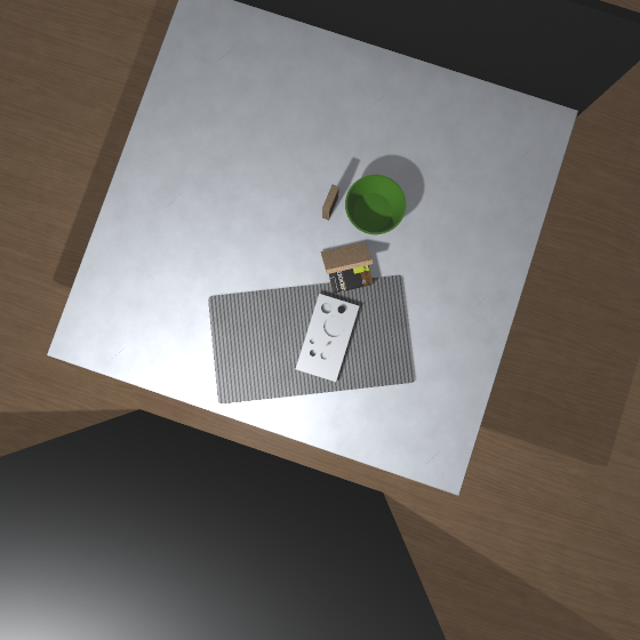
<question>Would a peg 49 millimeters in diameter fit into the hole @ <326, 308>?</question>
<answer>Nope</answer>
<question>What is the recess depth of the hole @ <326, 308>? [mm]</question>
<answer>~12 millimeters</answer>
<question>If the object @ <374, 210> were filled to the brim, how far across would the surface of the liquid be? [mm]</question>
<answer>~134 millimeters</answer>
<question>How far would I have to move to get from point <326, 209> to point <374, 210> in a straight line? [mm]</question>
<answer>~142 millimeters</answer>
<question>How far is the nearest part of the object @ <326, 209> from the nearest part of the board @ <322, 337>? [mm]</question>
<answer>~183 millimeters</answer>
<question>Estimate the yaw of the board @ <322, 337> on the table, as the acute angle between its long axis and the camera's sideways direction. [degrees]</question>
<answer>~73 degrees</answer>
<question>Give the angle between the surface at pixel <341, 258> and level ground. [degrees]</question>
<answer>~43 degrees</answer>
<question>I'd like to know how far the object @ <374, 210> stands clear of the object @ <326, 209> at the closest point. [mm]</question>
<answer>~20 millimeters</answer>
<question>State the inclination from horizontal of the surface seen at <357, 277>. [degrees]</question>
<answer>~0 degrees</answer>
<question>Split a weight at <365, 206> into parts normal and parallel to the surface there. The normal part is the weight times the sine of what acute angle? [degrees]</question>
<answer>~90 degrees</answer>
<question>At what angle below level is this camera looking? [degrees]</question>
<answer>~87 degrees</answer>
